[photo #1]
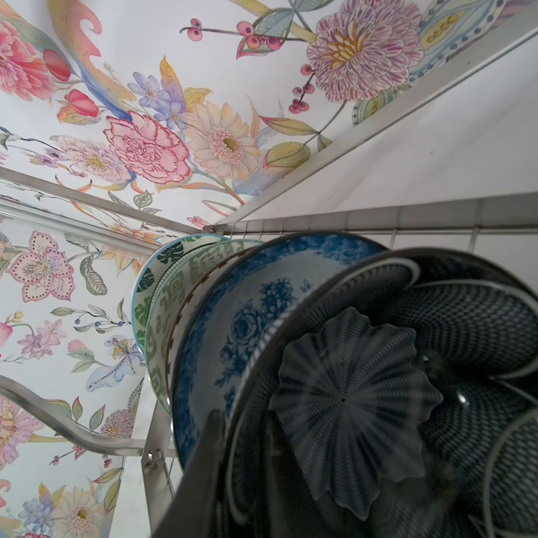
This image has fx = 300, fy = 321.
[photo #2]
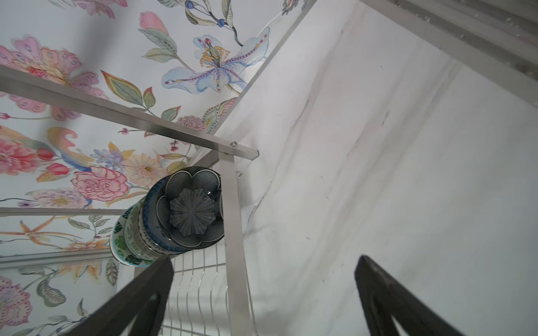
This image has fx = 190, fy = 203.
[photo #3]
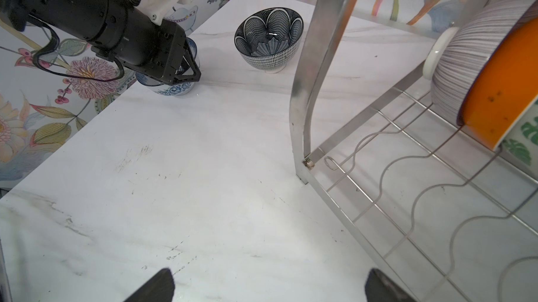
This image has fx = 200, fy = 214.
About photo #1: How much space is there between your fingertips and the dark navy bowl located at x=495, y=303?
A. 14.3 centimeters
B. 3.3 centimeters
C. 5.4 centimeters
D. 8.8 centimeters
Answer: D. 8.8 centimeters
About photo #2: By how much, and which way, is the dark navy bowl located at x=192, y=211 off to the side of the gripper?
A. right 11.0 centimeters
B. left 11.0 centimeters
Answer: B. left 11.0 centimeters
